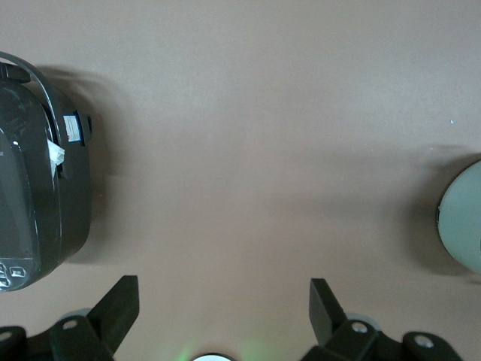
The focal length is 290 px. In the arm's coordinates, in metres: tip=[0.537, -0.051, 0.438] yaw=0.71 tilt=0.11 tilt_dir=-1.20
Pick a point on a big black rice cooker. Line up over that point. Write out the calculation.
Big black rice cooker: at (38, 203)
Spot straight below the gripper: (245, 173)
Error right in the picture ≈ -0.319 m
Error up in the picture ≈ -0.016 m
Picture right, in the arm's axes = (cos(yaw), sin(yaw)) = (cos(0.71), sin(0.71)) = (0.758, 0.652)
Picture up, in the arm's axes = (-sin(yaw), cos(yaw)) = (-0.652, 0.758)
Move = error right · picture right + error up · picture up = -0.319 · (0.758, 0.652) + (-0.016) · (-0.652, 0.758) = (-0.231, -0.220) m
Goal = tip + move = (0.537, -0.051) + (-0.231, -0.220) = (0.306, -0.271) m
Length of the move = √((-0.231)² + (-0.220)²) = 0.319 m
Lined up before the move (within 0.02 m)? 0.319 ≥ 0.02, so no
